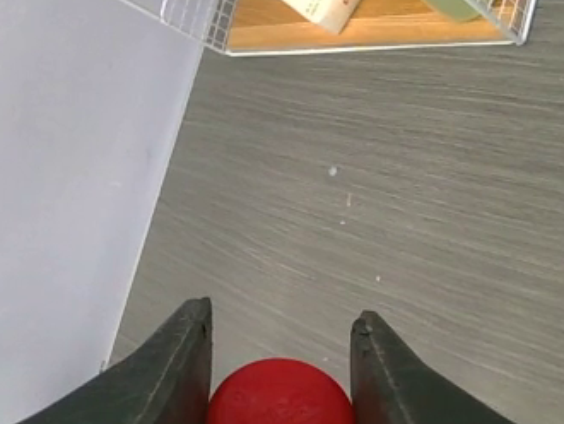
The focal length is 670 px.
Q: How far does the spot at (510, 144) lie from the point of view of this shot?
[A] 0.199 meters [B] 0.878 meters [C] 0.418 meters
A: [C] 0.418 meters
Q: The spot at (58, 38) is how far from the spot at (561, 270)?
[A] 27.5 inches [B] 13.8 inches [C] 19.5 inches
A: [C] 19.5 inches
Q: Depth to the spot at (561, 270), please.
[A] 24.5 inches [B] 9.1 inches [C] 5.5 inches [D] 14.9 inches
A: [D] 14.9 inches
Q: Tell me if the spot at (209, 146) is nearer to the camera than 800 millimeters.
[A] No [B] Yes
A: [B] Yes
